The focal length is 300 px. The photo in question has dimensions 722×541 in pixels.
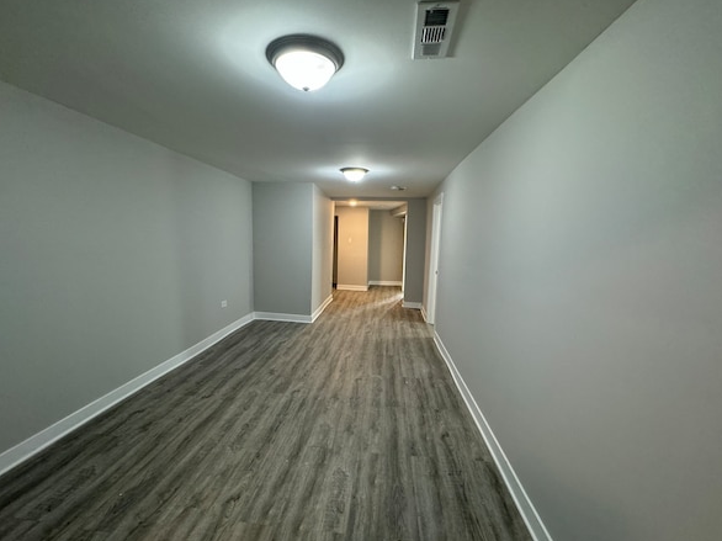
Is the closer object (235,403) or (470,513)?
(470,513)

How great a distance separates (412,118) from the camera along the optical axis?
2153 mm

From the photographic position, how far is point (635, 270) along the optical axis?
101 centimetres

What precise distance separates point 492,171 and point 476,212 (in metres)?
0.47

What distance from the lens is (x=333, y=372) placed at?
3438 millimetres

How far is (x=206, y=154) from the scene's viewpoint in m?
3.38

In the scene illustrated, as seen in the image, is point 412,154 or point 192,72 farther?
point 412,154

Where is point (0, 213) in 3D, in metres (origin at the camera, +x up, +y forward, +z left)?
(0.34, 1.84, 2.19)

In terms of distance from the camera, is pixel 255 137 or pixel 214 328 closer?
pixel 255 137

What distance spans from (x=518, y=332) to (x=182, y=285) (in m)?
3.52

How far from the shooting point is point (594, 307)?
1.20 metres

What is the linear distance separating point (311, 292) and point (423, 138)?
3392 mm

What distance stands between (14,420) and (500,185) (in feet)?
12.1

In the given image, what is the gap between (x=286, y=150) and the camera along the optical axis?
120 inches

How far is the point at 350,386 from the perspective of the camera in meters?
3.12

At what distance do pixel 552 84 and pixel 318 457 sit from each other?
8.79 ft

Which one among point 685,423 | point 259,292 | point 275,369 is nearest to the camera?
point 685,423

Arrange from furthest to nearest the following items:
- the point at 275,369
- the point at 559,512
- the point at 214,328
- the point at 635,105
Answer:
the point at 214,328
the point at 275,369
the point at 559,512
the point at 635,105

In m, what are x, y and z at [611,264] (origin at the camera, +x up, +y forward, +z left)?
(0.02, 1.11, -0.94)

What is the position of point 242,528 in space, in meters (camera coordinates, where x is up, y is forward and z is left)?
(-1.37, 1.54, 0.63)

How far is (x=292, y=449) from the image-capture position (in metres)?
2.15

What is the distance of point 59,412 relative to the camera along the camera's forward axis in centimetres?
219

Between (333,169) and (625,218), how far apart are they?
3.29 m
